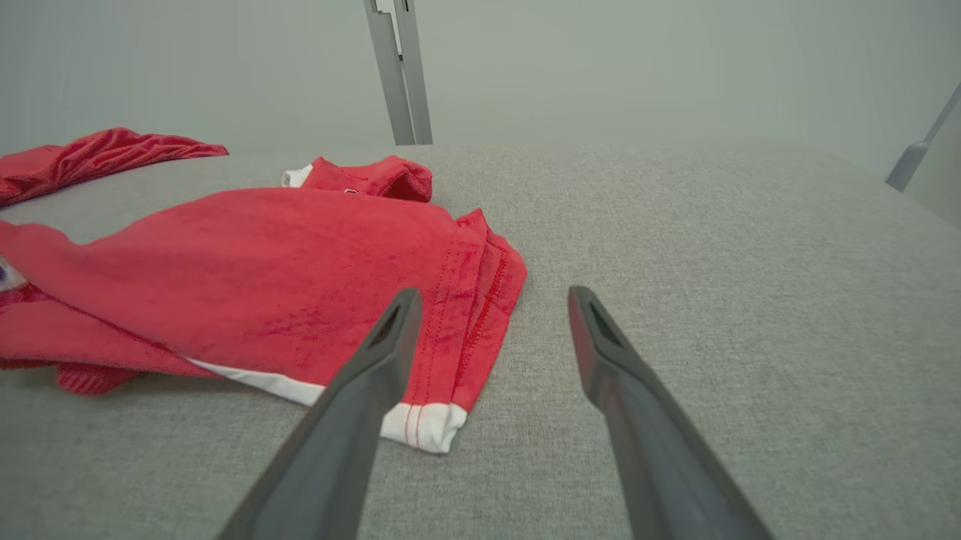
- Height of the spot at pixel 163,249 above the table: 0.053 m
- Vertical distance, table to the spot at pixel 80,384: 0.021 m
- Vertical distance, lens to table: 0.155 m
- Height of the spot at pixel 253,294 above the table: 0.041 m
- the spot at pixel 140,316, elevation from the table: 0.042 m
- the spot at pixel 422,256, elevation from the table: 0.035 m
